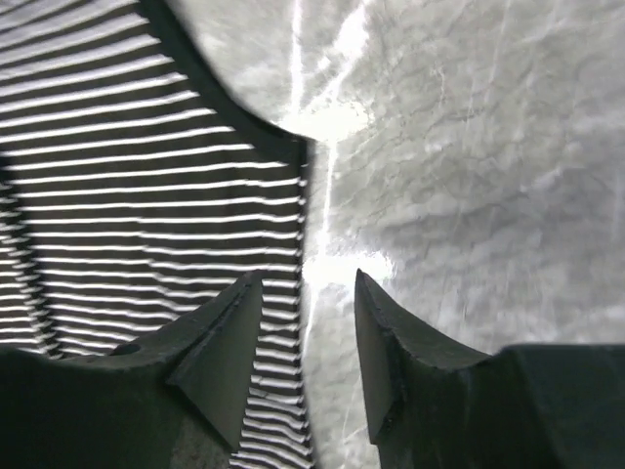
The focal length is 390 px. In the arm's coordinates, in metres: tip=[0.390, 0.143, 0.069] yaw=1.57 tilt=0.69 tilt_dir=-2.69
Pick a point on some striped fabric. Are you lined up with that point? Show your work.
Striped fabric: at (148, 191)
Spot straight below the gripper: (346, 242)
Gap right in the image ≈ -0.122 m
Gap up in the image ≈ 0.021 m
Image right, in the arm's axes = (cos(yaw), sin(yaw)) = (cos(1.57), sin(1.57)) = (0.001, 1.000)
Image up, in the arm's axes = (-sin(yaw), cos(yaw)) = (-1.000, 0.001)
Move = gap right · image right + gap up · image up = -0.122 · (0.001, 1.000) + 0.021 · (-1.000, 0.001) = (-0.021, -0.122) m
Target = tip + move = (0.390, 0.143) + (-0.021, -0.122) = (0.369, 0.021) m
Length of the move = √((-0.021)² + (-0.122)²) = 0.124 m
Lined up (within 0.02 m)? 0.124 ≥ 0.02, so no
